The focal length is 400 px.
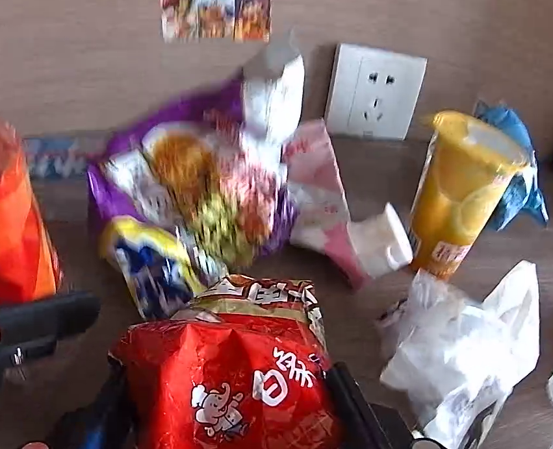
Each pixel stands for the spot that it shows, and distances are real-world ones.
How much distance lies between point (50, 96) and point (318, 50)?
22.7 cm

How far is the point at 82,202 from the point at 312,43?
0.22m

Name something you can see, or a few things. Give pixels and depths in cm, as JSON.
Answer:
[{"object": "yellow cup", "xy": [458, 194], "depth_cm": 18.6}, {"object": "crumpled red snack bag", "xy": [231, 422], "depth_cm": 8.5}, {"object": "blue wrapper", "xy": [515, 199], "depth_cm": 23.9}, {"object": "purple snack bag", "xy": [199, 174], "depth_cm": 16.4}]

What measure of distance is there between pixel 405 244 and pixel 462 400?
0.265 ft

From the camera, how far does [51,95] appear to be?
29.0 centimetres

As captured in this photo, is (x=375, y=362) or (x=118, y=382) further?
(x=375, y=362)

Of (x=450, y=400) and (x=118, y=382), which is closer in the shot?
(x=118, y=382)

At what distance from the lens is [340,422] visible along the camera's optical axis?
91mm

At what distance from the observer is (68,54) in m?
0.27

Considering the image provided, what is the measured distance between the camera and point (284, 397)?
3.54 inches

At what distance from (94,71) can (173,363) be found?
0.28 m

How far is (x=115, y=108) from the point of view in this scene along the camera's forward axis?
0.31 meters

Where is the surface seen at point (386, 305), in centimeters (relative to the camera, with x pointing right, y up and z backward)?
(5.9, -4.2, -20.4)

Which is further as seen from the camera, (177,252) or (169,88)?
(169,88)

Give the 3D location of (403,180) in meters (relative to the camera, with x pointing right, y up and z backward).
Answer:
(0.103, 0.037, -0.310)

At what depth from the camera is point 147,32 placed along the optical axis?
276 millimetres

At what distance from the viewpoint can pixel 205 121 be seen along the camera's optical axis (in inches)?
6.10

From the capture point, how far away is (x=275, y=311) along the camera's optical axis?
132mm
